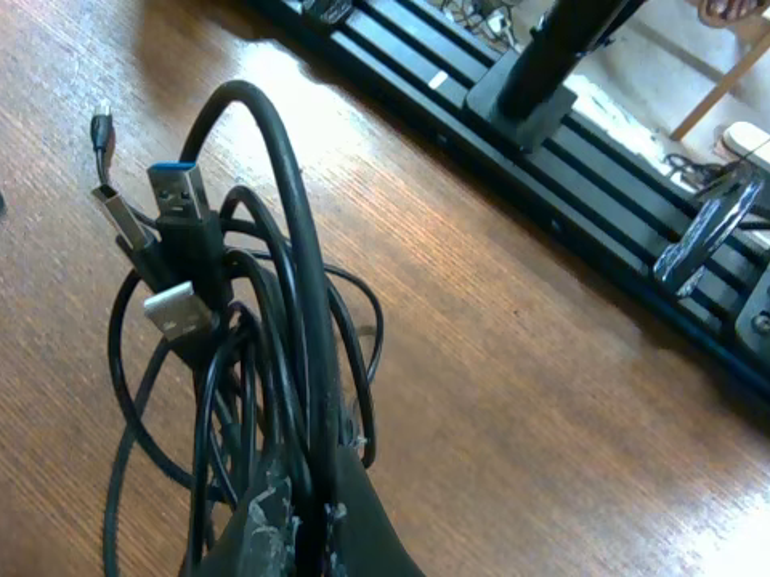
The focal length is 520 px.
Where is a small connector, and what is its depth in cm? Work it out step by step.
Location: (180, 314)
Endpoints: (154, 323), (205, 303)
Apparent size = sqrt((205 - 154)^2 + (323 - 303)^2) = 55 px
Real size ≈ 1.4 cm
Distance from the camera = focal length * real size / apparent size = 520 * 1.4 / 55 = 13.2 cm
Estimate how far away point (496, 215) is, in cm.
28.3
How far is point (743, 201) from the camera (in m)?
0.25
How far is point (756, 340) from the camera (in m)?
0.25
